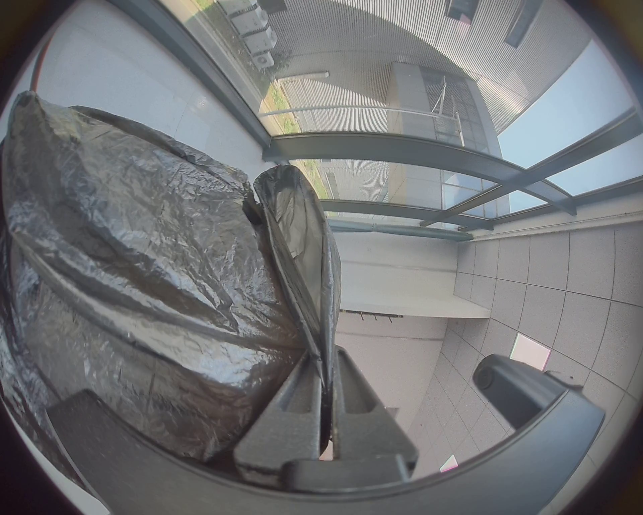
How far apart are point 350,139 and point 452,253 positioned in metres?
3.481

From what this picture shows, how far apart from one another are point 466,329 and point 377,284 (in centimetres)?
214.3

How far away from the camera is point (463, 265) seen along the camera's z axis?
3002 mm

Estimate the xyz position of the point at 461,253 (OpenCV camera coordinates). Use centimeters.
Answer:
(296.0, -9.7, 307.5)

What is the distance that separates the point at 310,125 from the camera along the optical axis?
0.914 m

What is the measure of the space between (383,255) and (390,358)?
2.394 m

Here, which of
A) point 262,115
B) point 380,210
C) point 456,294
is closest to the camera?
point 262,115

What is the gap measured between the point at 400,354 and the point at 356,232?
292.4cm

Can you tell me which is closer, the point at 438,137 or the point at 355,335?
the point at 438,137

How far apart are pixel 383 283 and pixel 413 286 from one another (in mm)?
606

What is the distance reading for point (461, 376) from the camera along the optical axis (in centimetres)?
249.5

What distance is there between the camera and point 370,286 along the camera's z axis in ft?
10.437

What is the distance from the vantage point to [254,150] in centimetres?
102.2

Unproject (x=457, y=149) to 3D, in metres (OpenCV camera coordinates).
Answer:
(0.884, -0.707, 0.834)

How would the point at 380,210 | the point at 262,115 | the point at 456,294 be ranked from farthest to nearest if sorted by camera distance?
the point at 456,294 > the point at 380,210 > the point at 262,115

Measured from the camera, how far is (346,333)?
3.564 m

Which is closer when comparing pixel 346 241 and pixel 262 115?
pixel 262 115

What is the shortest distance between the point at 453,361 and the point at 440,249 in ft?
8.065

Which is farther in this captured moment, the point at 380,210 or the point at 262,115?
the point at 380,210

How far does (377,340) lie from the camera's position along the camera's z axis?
351.7 centimetres

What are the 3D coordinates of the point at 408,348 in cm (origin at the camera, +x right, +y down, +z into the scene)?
(199.8, 205.1, 347.2)

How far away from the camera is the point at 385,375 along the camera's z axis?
11.574 feet

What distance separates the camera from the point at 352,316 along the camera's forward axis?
3530 millimetres
